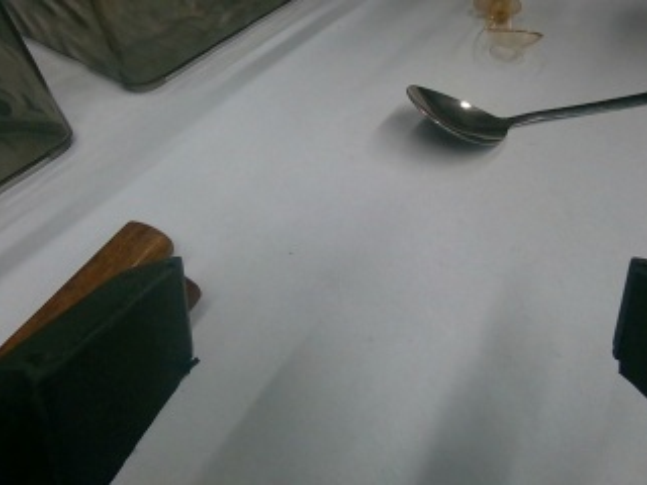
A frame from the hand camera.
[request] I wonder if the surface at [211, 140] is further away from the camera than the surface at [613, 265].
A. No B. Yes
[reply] B. Yes
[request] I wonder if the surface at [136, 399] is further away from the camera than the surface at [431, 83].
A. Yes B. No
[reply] B. No
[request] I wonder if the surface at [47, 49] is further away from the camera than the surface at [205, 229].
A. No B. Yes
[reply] B. Yes
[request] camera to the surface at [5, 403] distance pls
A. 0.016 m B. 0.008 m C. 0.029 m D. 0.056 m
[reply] D. 0.056 m
